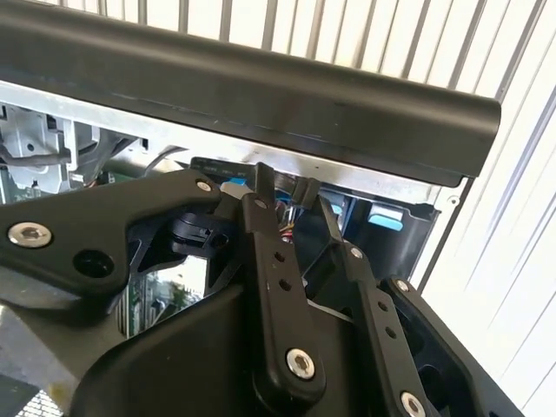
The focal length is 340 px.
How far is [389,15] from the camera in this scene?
28.1cm

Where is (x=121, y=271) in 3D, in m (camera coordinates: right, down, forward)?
(-0.031, 0.013, 0.068)

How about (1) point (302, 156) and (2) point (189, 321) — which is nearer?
(2) point (189, 321)

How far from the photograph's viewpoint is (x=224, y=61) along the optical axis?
0.489ft

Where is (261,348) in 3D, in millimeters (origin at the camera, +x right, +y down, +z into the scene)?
(-3, 27, 64)

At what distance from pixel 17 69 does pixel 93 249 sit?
0.502 feet

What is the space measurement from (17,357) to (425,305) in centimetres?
10.5

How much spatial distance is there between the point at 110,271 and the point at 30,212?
0.068ft

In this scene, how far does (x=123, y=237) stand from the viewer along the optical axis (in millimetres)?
76

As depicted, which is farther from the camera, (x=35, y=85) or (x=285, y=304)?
(x=35, y=85)

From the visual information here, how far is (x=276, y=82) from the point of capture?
0.482ft

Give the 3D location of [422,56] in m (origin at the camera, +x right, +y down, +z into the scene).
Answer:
(0.123, -0.129, 0.288)

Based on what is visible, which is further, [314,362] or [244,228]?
[244,228]

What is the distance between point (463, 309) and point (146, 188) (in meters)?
0.383

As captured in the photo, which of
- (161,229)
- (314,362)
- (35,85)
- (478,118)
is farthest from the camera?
(35,85)

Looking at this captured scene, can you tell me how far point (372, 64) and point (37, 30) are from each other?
24.3 cm

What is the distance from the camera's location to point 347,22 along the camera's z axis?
288 millimetres

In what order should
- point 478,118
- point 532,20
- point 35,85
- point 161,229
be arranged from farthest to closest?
point 532,20 > point 35,85 > point 478,118 > point 161,229

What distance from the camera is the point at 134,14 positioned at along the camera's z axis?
0.317 meters

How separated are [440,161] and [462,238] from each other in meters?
0.234

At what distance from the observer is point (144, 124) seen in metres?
0.165

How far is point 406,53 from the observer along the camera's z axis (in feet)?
0.951

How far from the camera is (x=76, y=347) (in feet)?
0.198
